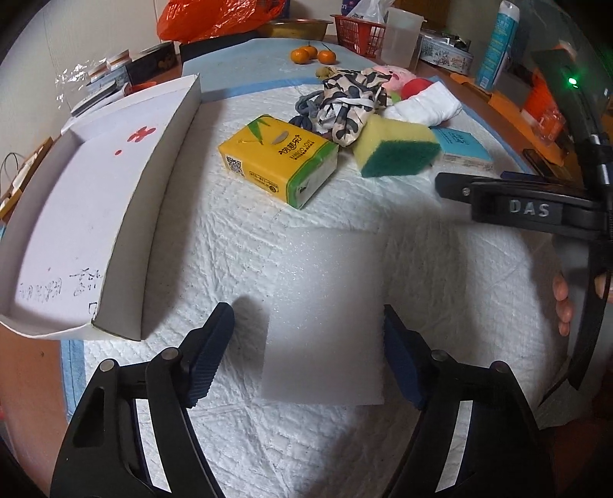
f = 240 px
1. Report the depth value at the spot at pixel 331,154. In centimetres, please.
15.1 cm
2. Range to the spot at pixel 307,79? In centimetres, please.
28.4 cm
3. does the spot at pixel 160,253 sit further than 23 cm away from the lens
no
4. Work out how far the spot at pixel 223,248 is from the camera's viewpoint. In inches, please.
5.6 in
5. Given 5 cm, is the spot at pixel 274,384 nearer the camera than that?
no
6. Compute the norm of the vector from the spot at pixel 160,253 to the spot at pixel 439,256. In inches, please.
7.4 in
